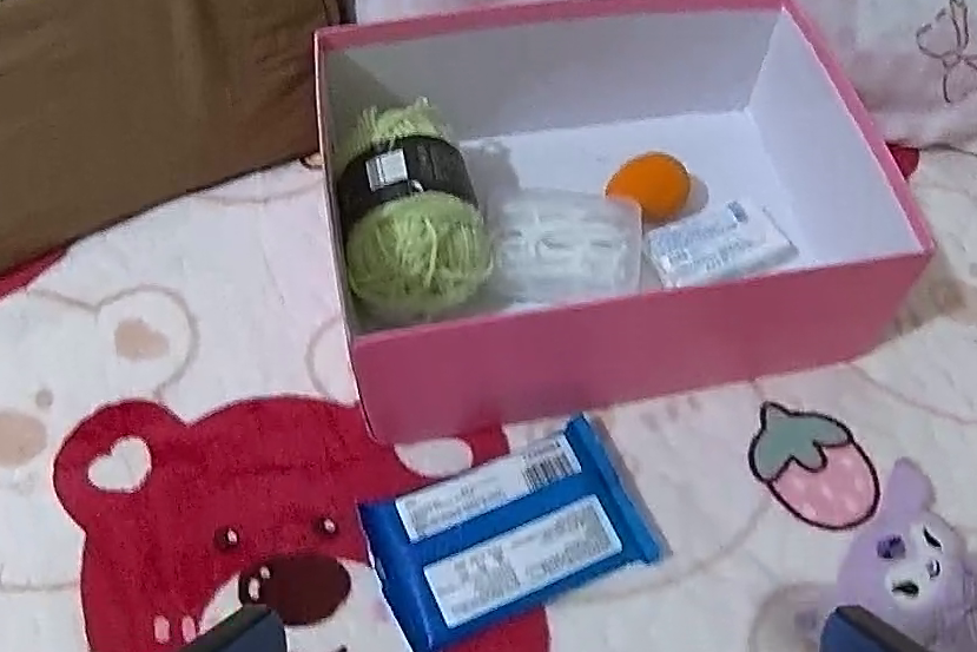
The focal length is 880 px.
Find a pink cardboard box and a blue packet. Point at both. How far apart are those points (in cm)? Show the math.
Pink cardboard box: at (545, 94), depth ≈ 52.2 cm
Blue packet: at (479, 547), depth ≈ 41.0 cm
Gap in the image plane ≈ 26.2 cm
Depth gap = 52.2 − 41.0 = 11.2 cm
Total distance = √(gap in the image plane² + depth gap²) = √(26.2² + 11.2²) = 28.5 cm
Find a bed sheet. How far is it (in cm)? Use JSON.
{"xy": [86, 452], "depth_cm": 43.3}
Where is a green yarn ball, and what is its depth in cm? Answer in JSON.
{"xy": [420, 255], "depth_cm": 42.6}
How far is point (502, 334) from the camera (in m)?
0.37
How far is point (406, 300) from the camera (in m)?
0.44
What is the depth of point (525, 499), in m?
0.42
